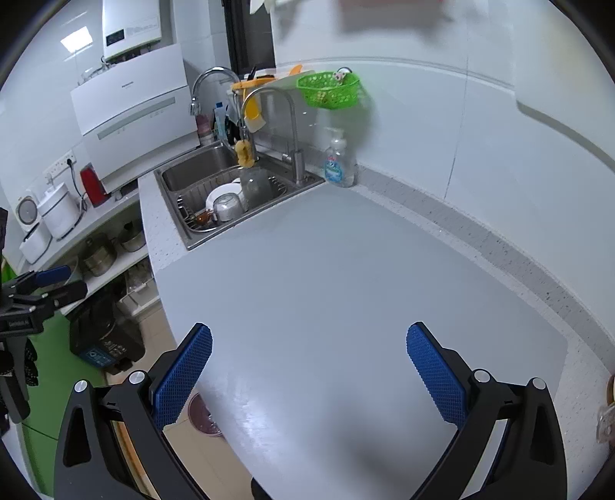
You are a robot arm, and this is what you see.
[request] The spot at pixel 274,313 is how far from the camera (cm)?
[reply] Roughly 34.9 cm
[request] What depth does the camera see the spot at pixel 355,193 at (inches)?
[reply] Roughly 22.4 in
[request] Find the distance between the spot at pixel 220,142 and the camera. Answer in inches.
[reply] Roughly 40.7 in
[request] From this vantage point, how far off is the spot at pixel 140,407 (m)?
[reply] Roughly 0.050 m
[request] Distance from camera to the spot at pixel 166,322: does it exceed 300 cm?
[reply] No
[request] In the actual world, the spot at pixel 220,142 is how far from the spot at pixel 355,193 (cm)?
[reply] Roughly 85.5 cm
